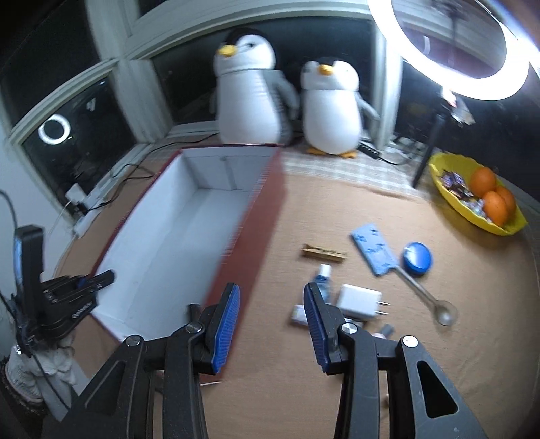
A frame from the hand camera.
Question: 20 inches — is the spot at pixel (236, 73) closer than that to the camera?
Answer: yes

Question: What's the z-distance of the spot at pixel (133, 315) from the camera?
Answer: By my estimate, the spot at pixel (133, 315) is 10.2 inches from the camera.

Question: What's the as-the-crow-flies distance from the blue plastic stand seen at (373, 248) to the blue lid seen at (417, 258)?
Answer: As the crow flies, the blue plastic stand seen at (373, 248) to the blue lid seen at (417, 258) is 2.8 inches.

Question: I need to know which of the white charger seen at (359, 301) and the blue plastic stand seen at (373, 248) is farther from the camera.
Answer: Of the white charger seen at (359, 301) and the blue plastic stand seen at (373, 248), the more distant from the viewpoint is the blue plastic stand.

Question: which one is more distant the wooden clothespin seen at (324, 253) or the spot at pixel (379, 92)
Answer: Of the wooden clothespin seen at (324, 253) and the spot at pixel (379, 92), the one farther from the camera is the spot at pixel (379, 92).

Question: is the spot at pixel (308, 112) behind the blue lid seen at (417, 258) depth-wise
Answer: yes

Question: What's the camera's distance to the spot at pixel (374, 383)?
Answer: In this image, the depth of the spot at pixel (374, 383) is roughly 1.8 inches.

